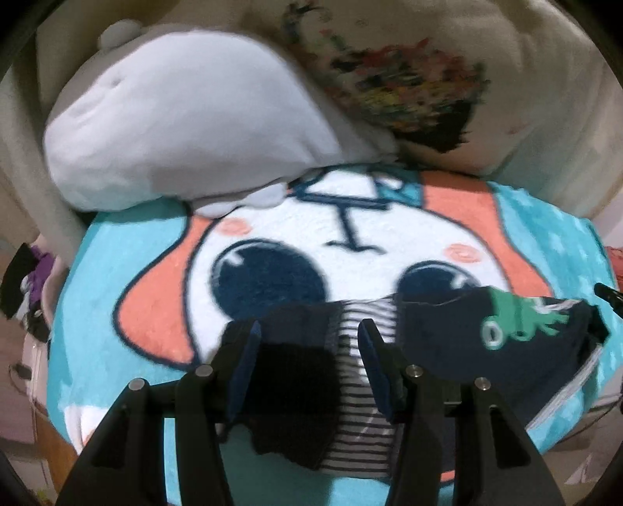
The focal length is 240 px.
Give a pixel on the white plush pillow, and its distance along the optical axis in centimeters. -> (187, 128), 16cm
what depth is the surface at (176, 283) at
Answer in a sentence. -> The surface at (176, 283) appears at a camera distance of 20cm.
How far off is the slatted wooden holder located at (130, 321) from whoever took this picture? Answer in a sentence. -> I can't find the slatted wooden holder in this picture.
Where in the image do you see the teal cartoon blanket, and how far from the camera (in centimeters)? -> (117, 350), 17cm
